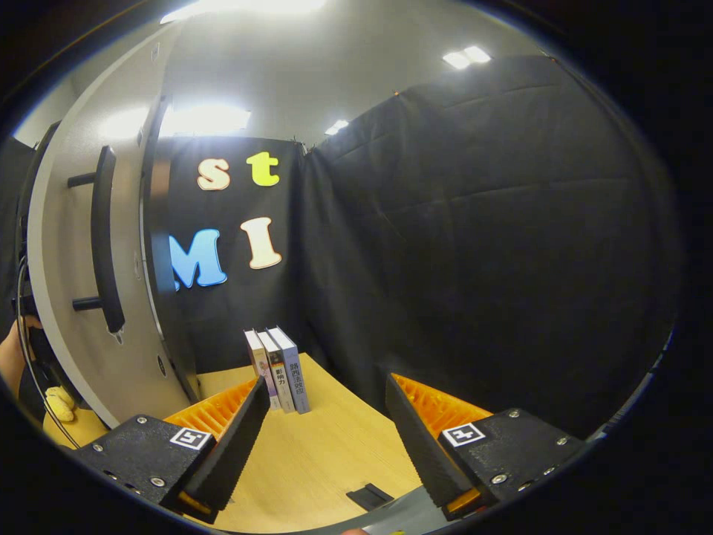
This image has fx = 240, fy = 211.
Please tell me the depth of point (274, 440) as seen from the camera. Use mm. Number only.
389
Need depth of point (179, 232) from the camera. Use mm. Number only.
853
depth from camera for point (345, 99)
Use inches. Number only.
79.2
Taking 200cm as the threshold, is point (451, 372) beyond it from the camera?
no
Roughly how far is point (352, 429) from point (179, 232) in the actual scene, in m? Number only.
1.098
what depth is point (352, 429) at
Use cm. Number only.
44.5
